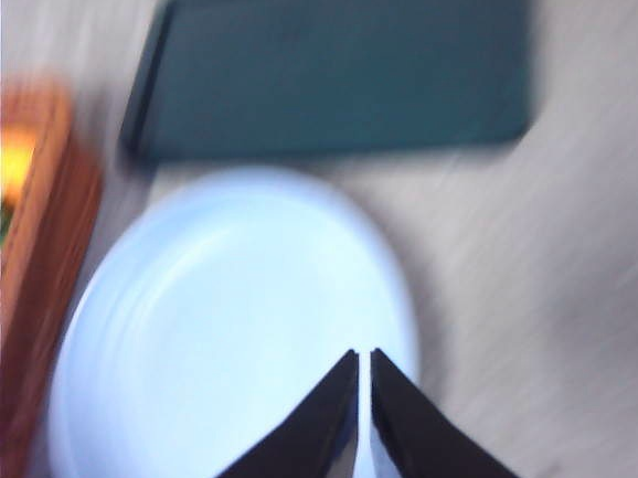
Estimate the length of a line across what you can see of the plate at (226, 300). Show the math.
Physical size ~ 19.9 cm
Opposite edges: (50, 414), (384, 240)
Size in the image = sqrt((384 - 50)**2 + (414 - 240)**2) = 377 px
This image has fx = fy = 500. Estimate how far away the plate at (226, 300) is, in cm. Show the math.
Distance = focal length * physical size / size in the image = 500 * 19.9 / 377 = 26.4 cm
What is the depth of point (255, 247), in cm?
28.5
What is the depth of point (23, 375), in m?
0.275
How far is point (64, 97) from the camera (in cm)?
29.9
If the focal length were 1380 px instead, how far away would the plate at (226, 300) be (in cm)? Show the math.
Distance = focal length * physical size / size in the image = 1380 * 19.9 / 377 = 72.8 cm
